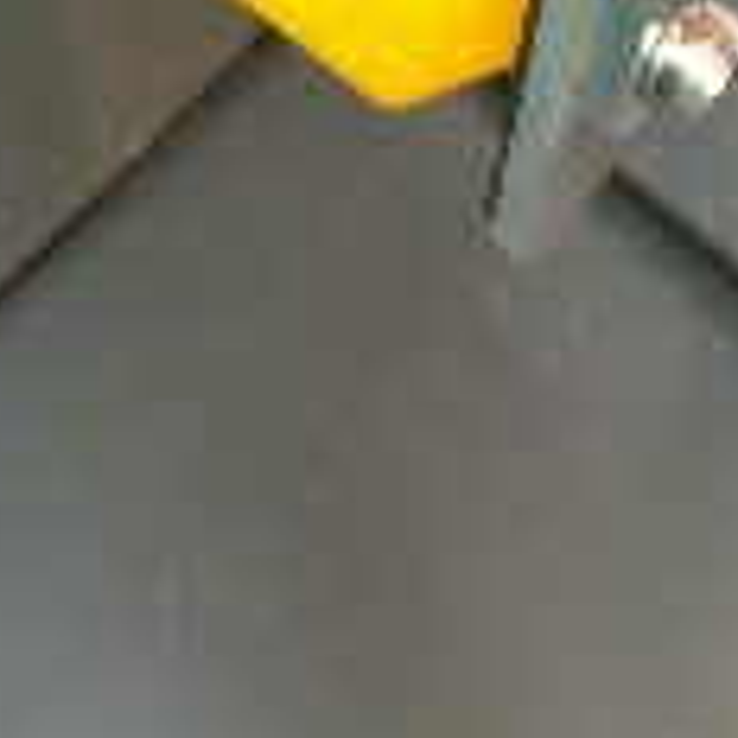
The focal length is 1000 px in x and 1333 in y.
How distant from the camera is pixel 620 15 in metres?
0.111

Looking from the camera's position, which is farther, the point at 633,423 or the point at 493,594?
the point at 633,423

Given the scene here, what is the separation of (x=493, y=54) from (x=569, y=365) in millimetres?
179

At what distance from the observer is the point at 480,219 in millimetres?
330

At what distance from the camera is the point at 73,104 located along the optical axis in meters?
0.303

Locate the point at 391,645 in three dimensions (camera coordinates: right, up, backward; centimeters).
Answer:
(0.5, -5.4, -27.4)

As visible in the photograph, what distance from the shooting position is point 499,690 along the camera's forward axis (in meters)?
0.272

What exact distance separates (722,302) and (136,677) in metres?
0.198

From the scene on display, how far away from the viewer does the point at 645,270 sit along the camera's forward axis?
328 mm

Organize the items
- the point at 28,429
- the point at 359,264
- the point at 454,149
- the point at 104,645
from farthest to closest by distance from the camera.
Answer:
1. the point at 454,149
2. the point at 359,264
3. the point at 28,429
4. the point at 104,645

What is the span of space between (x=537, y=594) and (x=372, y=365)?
2.69 inches

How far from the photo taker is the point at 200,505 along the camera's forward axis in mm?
283

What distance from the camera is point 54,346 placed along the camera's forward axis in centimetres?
29.8

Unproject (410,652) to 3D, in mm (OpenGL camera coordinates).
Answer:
(10, -55, -274)

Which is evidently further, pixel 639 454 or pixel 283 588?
pixel 639 454

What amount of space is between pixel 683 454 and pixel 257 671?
0.132 metres

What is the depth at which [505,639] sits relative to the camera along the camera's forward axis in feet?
0.910

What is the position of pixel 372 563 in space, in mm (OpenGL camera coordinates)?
(0, -39, -282)

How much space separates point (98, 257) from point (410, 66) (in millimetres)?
184

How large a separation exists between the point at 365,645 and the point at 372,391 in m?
0.058

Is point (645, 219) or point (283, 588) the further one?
point (645, 219)

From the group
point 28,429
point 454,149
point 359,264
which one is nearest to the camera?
point 28,429

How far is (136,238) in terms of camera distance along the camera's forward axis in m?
0.316
